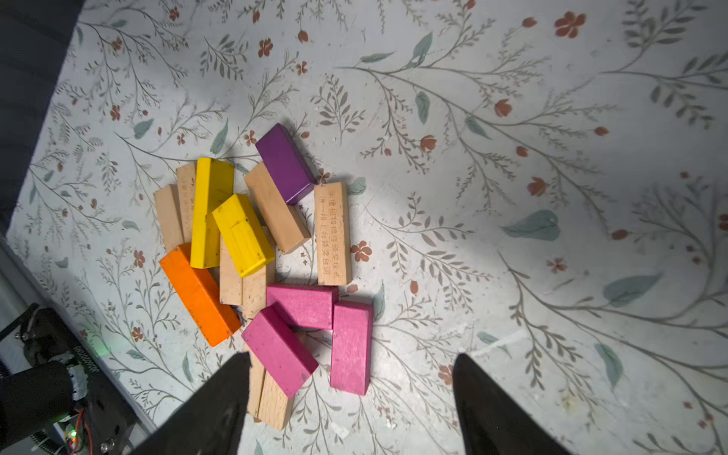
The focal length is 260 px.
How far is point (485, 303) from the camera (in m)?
0.180
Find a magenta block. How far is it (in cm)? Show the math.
Pixel: (289, 362)
Endpoints: (254, 318), (304, 382)
Size in pixels = √((304 - 254)² + (382 - 318)²) = 81 px
Actual size ≈ 6.0 cm
Depth = focal length · actual size / size in pixels = 260 · 6.0 / 81 = 19.3 cm
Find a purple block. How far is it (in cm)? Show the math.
Pixel: (289, 171)
Endpoints: (266, 133), (304, 196)
Size in pixels = √((304 - 266)² + (196 - 133)²) = 74 px
Actual size ≈ 6.1 cm
Depth = focal length · actual size / size in pixels = 260 · 6.1 / 74 = 21.4 cm
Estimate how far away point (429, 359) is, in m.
0.190
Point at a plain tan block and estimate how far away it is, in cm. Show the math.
Pixel: (284, 222)
Endpoints: (254, 166), (298, 247)
Size in pixels = √((298 - 254)² + (247 - 166)²) = 92 px
Actual size ≈ 7.7 cm
Depth = focal length · actual size / size in pixels = 260 · 7.7 / 92 = 21.8 cm
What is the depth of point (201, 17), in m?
0.263
